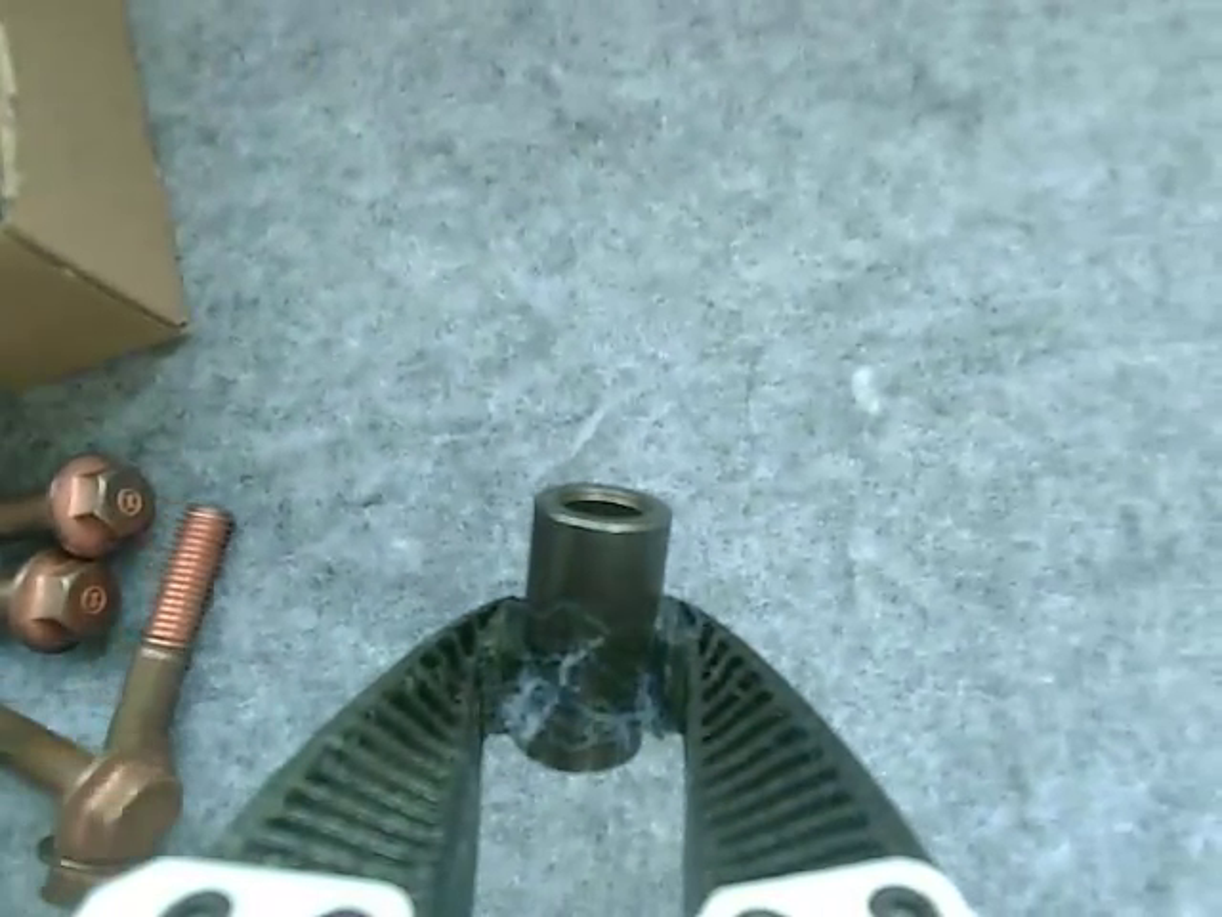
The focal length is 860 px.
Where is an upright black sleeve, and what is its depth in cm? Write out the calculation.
Location: (596, 554)
Endpoints: (570, 772), (596, 483)
Size in pixels = √((596 − 570)² + (772 − 483)²) = 290 px
Physical size ≈ 3.7 cm
Distance = focal length × physical size ÷ size in pixels = 860 × 3.7 ÷ 290 = 11.0 cm
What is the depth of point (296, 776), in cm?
8.7
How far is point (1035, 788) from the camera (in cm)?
15.1
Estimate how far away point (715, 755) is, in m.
0.095
